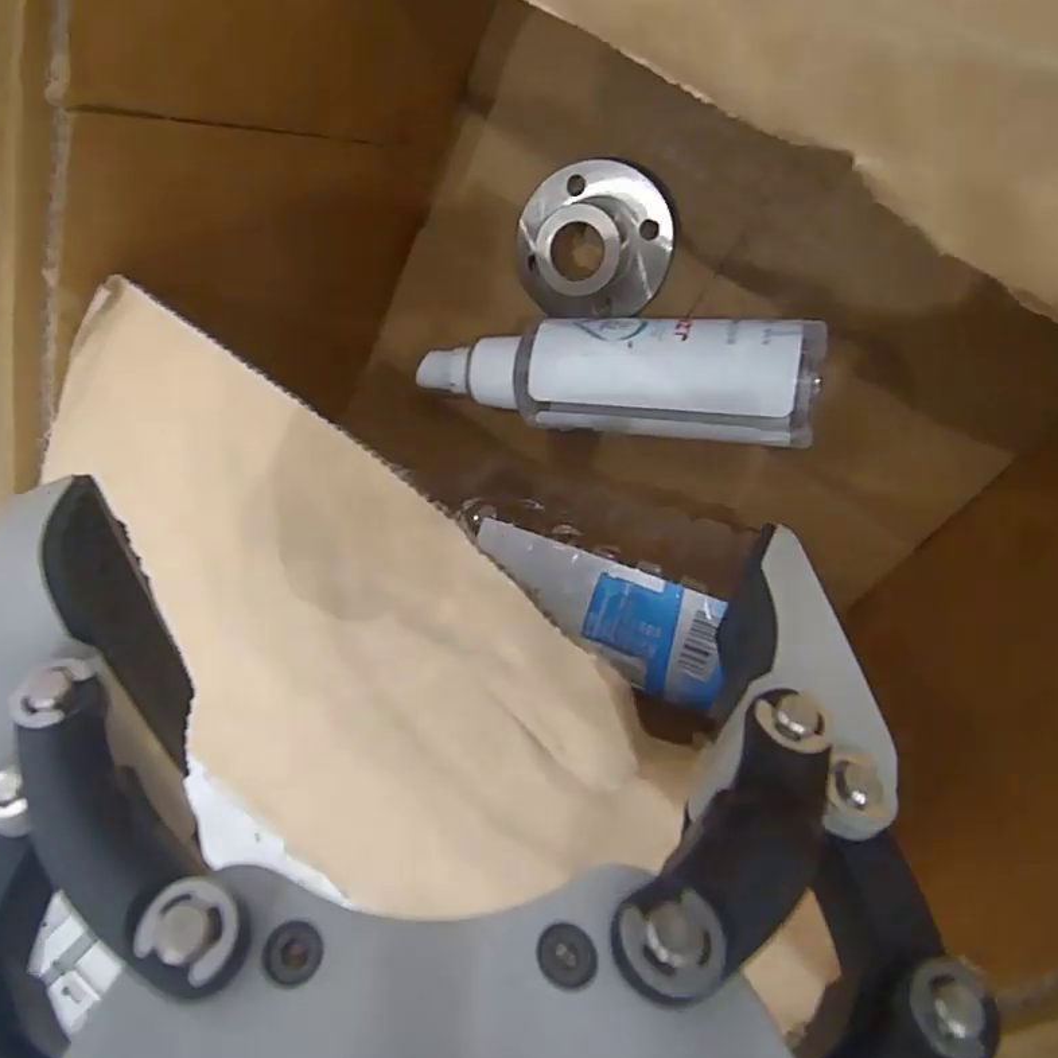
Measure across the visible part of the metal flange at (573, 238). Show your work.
Real size ≈ 5.6 cm
Edges: (517, 238), (675, 238)
Size in pixels = 675 - 517 = 158 px
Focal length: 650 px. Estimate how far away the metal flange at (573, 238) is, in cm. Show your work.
Distance from the camera = focal length · real size / size in pixels = 650 · 5.6 / 158 = 23.0 cm
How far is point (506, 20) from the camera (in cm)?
21.4
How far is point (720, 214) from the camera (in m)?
0.21
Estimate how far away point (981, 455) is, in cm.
19.6
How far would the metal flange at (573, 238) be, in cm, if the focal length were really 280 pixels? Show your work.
Distance from the camera = focal length · real size / size in pixels = 280 · 5.6 / 158 = 9.9 cm
